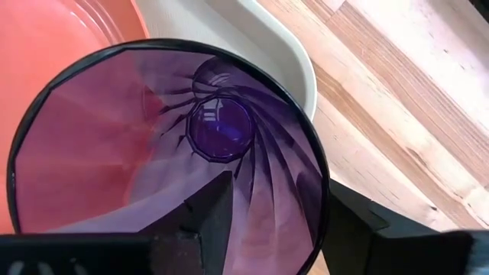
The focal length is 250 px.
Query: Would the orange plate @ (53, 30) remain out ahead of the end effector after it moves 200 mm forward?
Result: No
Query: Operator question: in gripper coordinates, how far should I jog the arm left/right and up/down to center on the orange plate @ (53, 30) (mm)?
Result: left by 167, then up by 67
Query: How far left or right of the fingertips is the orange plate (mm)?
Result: left by 167
